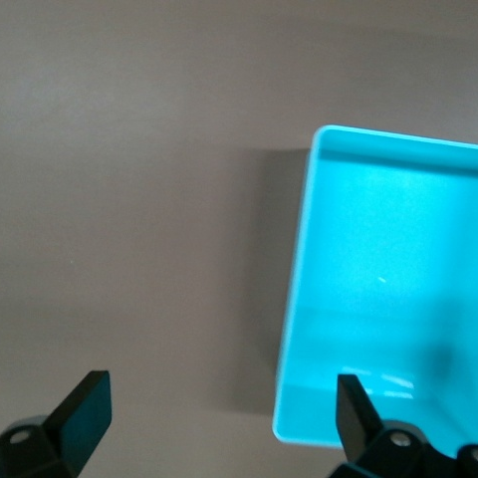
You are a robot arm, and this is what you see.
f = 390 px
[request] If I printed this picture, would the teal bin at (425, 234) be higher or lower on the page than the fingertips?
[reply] Higher.
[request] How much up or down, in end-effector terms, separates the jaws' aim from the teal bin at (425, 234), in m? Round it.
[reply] Up 0.04m.
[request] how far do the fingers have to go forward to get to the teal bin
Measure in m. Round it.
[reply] Approximately 0.27m.
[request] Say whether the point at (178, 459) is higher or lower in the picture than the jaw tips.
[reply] Lower.
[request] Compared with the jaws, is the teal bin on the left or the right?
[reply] Right.
